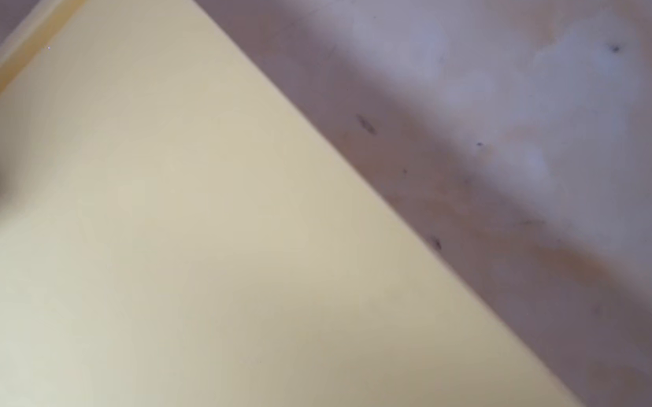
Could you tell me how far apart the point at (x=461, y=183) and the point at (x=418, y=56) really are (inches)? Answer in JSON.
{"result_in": 1.3}

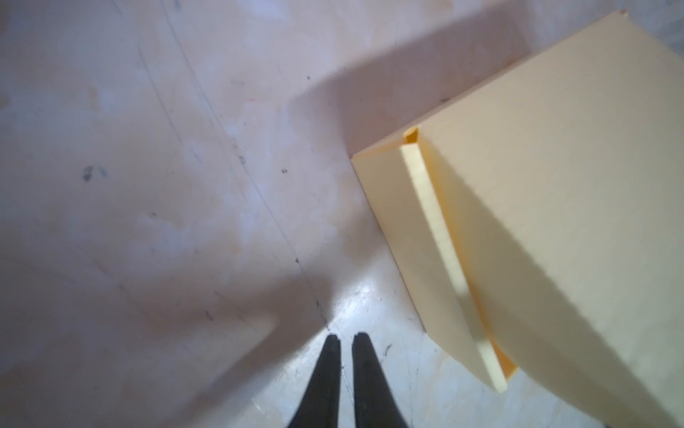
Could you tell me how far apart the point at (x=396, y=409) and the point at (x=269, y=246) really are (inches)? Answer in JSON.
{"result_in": 2.6}

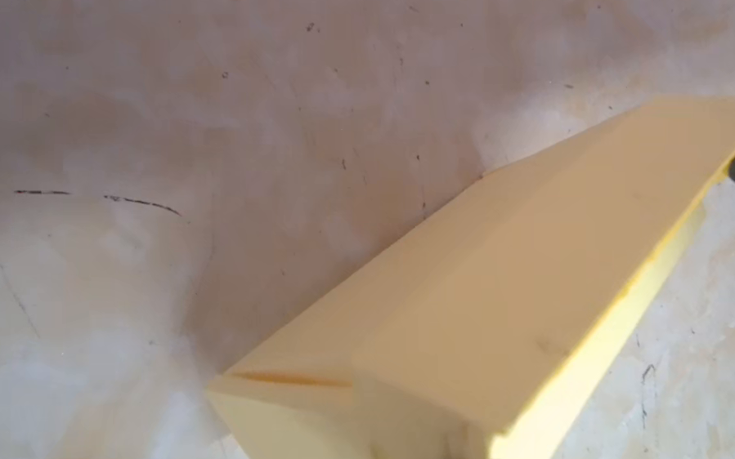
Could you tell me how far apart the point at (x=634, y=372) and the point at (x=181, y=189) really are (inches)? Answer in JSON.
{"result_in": 10.0}

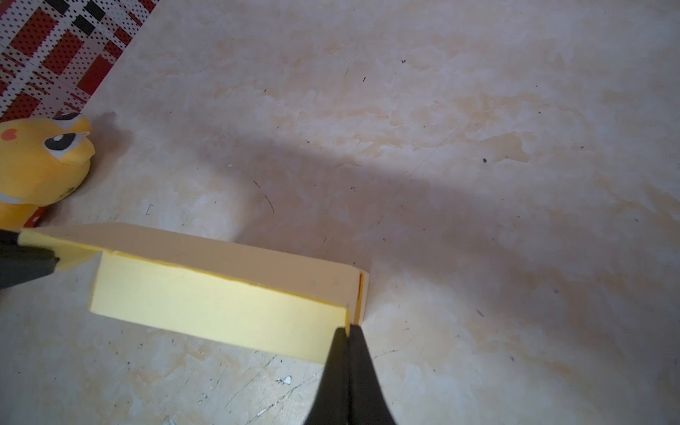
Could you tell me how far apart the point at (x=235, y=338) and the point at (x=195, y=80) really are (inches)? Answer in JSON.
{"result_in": 14.3}

